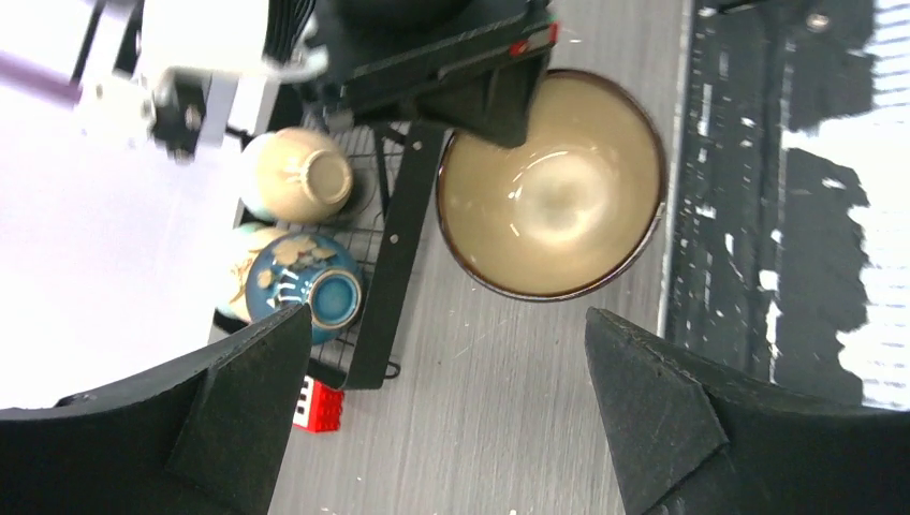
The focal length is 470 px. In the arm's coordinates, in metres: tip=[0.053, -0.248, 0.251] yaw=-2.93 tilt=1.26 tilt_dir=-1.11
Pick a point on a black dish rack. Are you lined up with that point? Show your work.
Black dish rack: pixel (392, 247)
Going straight down, the gripper lands at: (653, 363)
Offset right in the picture ≈ -0.214 m
Offset up in the picture ≈ 0.119 m
Picture right, in the arm's axes = (cos(yaw), sin(yaw)) = (cos(-2.93), sin(-2.93)) = (-0.978, -0.210)
Picture up, in the arm's axes = (-sin(yaw), cos(yaw)) = (0.210, -0.978)
Move = offset right × picture right + offset up × picture up = -0.214 × (-0.978, -0.210) + 0.119 × (0.210, -0.978) = (0.234, -0.071) m
Target = tip + move = (0.053, -0.248) + (0.234, -0.071) = (0.287, -0.319) m
Distance to move = √(0.234² + (-0.071)²) = 0.245 m
Lined up (within 0.02 m)? 0.245 ≥ 0.02, so no
